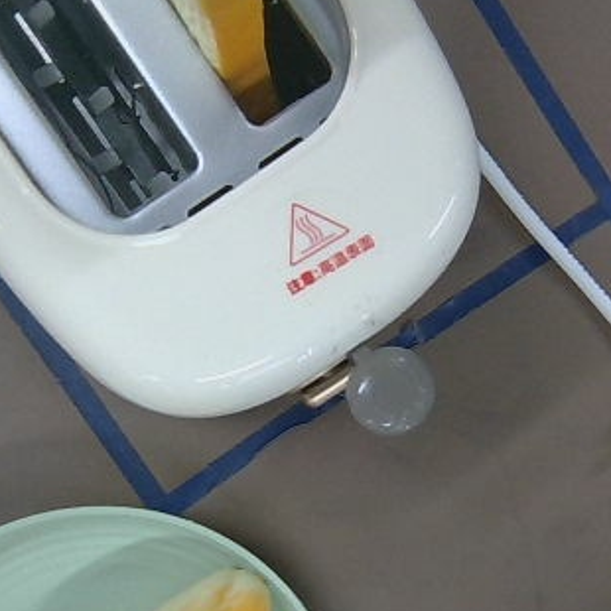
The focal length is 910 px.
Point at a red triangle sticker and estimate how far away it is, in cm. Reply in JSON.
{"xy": [312, 231], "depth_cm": 23.3}
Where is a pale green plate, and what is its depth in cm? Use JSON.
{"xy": [26, 600], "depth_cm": 37.7}
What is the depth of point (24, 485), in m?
0.379
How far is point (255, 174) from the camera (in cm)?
23.5
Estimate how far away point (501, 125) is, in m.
0.396
